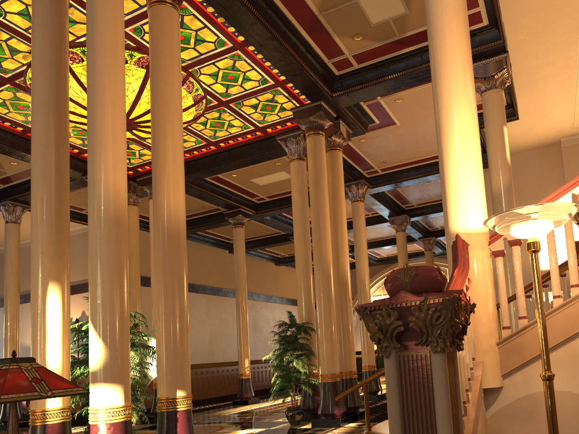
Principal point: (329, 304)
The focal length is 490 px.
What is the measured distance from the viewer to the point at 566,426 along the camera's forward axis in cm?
365

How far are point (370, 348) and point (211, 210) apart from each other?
7.13 metres

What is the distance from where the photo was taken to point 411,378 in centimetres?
224

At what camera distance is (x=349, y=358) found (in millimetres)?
9457

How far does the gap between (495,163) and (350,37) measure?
3090 millimetres

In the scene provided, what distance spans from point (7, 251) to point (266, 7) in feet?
32.7

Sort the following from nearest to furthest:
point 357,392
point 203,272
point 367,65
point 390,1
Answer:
point 390,1
point 367,65
point 357,392
point 203,272

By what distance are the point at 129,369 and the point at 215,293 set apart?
15.4 m

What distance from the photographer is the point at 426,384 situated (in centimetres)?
220

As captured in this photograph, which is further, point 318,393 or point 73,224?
point 73,224

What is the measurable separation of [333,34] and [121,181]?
4.68m

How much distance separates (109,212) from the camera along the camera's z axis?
4566 millimetres

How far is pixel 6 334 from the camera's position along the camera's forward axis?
12.6m

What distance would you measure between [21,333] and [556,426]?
1957cm

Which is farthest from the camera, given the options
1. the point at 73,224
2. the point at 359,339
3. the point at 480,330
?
the point at 359,339

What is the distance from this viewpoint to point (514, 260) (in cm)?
388

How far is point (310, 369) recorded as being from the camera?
978 cm

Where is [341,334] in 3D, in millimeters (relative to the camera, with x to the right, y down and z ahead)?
(261, 587, 9525)

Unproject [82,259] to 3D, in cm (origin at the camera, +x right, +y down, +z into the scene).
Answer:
(-846, -154, 1687)

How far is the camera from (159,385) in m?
5.16

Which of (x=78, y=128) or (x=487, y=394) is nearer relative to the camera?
(x=487, y=394)

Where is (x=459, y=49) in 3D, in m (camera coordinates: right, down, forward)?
(1.06, -2.11, 4.07)
